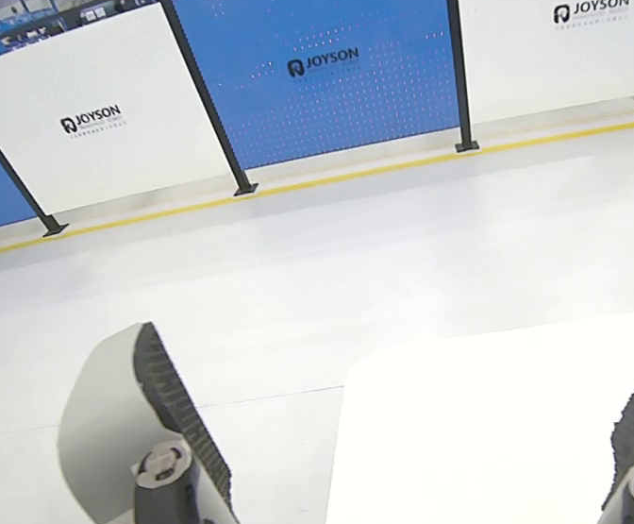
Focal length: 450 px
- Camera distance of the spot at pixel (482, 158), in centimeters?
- 261.5 cm.
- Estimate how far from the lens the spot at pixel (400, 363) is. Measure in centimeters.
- 46.4 cm.
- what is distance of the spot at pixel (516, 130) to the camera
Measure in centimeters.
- 282.2 cm.
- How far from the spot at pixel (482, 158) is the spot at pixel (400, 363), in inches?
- 95.5 in.
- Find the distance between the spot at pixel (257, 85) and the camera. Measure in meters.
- 2.942 m.
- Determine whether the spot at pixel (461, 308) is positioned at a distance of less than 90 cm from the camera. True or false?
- False.
